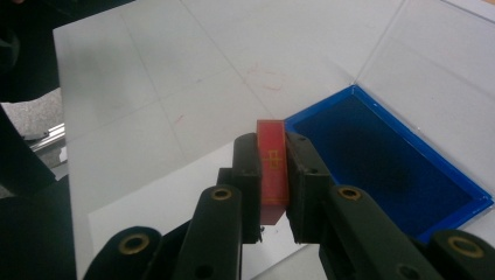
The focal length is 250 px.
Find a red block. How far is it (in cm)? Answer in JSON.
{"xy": [270, 132], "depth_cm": 10.5}
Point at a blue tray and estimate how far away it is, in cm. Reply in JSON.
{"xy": [378, 160], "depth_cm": 19.1}
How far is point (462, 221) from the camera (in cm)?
16.0
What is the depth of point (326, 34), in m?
0.307
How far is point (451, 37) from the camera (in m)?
0.274
